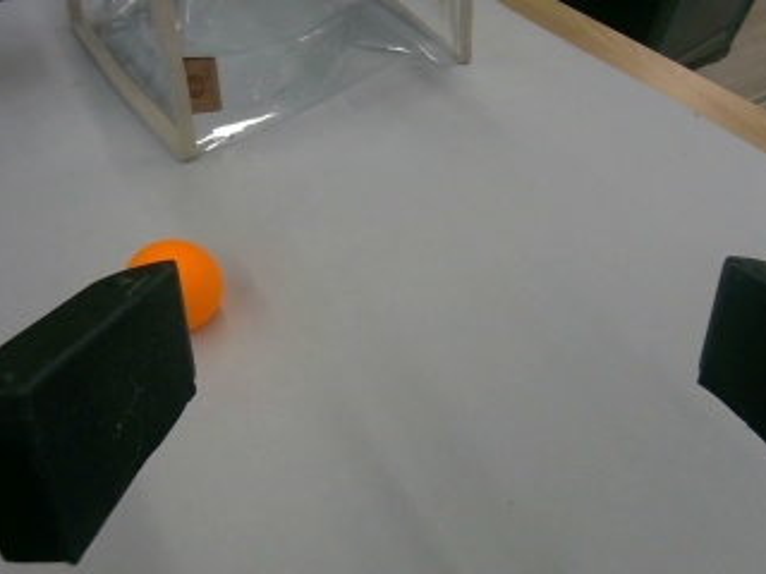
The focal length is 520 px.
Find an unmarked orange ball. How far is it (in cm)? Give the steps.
Position in the image: (199, 271)
Opposite edges: (153, 243), (216, 309)
Size in pixels = √((216 − 153)² + (309 − 243)²) = 91 px
True size ≈ 3.8 cm
Distance = focal length × true size / size in pixels = 520 × 3.8 / 91 = 21.7 cm
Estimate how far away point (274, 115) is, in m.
0.35
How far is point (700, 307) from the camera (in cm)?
26.1
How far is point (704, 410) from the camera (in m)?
0.22
